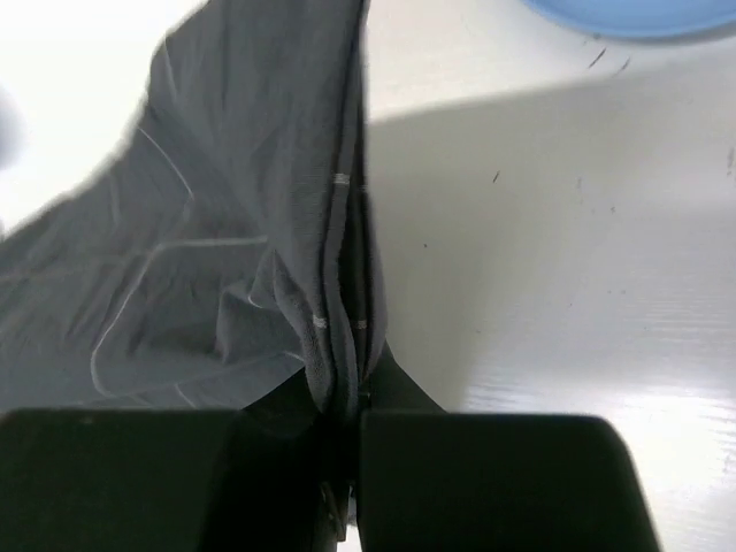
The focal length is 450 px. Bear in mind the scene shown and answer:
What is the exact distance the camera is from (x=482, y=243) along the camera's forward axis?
0.278 m

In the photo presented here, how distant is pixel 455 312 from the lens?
0.293 metres

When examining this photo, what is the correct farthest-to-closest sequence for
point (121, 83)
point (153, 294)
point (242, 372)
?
point (121, 83) > point (153, 294) > point (242, 372)

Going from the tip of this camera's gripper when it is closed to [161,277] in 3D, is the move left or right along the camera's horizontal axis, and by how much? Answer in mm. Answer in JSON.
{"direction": "left", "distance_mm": 155}

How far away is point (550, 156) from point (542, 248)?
0.053 m

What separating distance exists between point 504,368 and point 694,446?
110mm

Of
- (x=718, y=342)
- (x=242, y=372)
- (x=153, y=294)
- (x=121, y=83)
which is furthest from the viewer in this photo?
(x=121, y=83)

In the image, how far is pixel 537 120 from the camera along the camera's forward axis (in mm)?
254

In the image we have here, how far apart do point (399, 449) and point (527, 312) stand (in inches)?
10.22

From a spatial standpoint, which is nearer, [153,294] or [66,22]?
[153,294]

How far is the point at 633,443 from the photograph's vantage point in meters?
0.263

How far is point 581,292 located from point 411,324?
0.356 feet

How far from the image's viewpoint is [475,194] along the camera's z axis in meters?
0.275

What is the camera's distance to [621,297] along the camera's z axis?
0.829 ft

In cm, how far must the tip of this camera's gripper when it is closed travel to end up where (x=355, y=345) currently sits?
3.5

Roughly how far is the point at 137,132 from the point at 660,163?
14.62 inches

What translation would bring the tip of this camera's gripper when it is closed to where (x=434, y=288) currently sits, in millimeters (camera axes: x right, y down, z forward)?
(42, -9, 146)

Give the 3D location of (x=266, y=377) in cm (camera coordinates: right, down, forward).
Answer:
(-7.0, 6.6, 28.4)

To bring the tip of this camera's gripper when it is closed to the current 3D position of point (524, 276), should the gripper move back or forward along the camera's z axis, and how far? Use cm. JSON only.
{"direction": "forward", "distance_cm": 12.3}

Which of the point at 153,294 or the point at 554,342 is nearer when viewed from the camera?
the point at 554,342

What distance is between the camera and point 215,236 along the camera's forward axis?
319mm

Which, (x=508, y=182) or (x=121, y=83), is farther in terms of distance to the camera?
(x=121, y=83)

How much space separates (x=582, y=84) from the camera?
24.2 cm

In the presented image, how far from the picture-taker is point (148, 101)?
1.160 ft

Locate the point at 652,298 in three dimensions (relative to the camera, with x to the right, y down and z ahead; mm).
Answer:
(151, 14, 247)

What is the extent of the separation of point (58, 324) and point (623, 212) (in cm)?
41.3

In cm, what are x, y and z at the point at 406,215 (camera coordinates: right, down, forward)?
(1.8, -3.7, 29.4)
